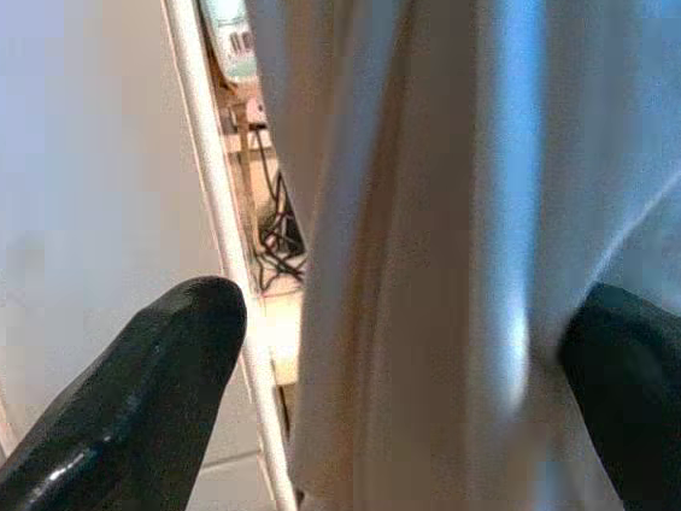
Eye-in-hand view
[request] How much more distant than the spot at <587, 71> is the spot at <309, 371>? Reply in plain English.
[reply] The distance from the camera to the spot at <309, 371> exceeds that to the spot at <587, 71> by 0.038 meters.
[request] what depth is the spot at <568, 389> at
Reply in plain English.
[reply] The z-distance from the camera to the spot at <568, 389> is 0.087 meters.
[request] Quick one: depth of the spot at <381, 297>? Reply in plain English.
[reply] The camera is separated from the spot at <381, 297> by 0.094 meters.
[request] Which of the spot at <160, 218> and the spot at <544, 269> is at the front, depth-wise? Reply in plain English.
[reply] Of the two, the spot at <160, 218> and the spot at <544, 269>, the one nearest the camera is the spot at <544, 269>.
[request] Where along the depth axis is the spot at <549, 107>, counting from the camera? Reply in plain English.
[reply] Relative to the camera, the spot at <549, 107> sits at a depth of 0.071 meters.
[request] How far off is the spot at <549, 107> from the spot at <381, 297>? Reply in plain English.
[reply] From the spot at <381, 297> to the spot at <549, 107> it is 0.044 meters.
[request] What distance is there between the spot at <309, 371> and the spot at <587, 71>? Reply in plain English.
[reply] The Euclidean distance from the spot at <309, 371> to the spot at <587, 71> measures 0.078 meters.
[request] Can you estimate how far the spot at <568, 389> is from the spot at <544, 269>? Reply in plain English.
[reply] Measured point to point, the spot at <544, 269> and the spot at <568, 389> are 0.025 meters apart.
